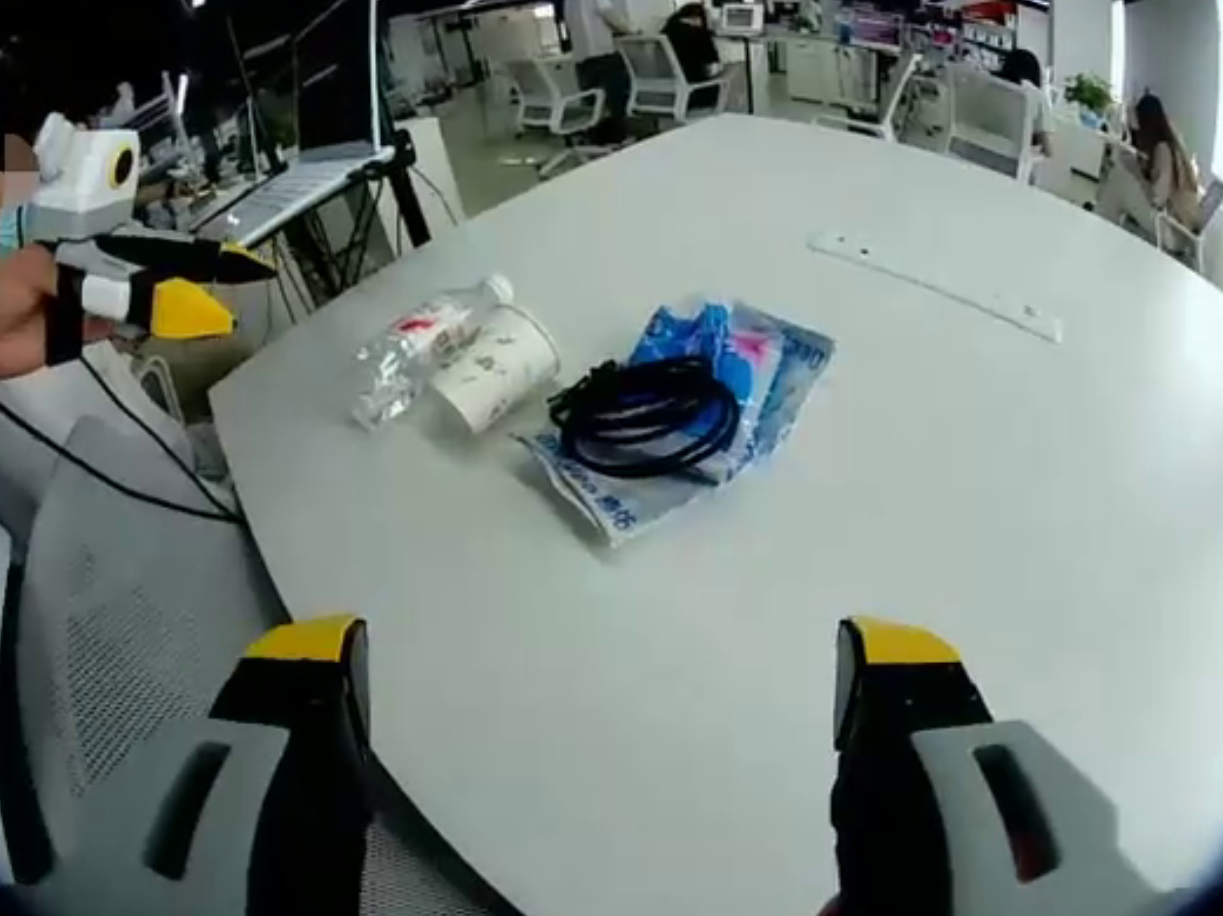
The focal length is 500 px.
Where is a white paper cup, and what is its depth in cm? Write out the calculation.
Pixel: (510, 360)
Endpoints: (454, 408), (542, 326)
Apparent size = √((542 - 454)² + (408 - 326)²) = 120 px
Actual size ≈ 8.2 cm
Distance = focal length × actual size / apparent size = 500 × 8.2 / 120 = 34.2 cm
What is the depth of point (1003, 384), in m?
0.296
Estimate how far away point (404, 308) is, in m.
0.513
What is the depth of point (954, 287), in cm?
39.3
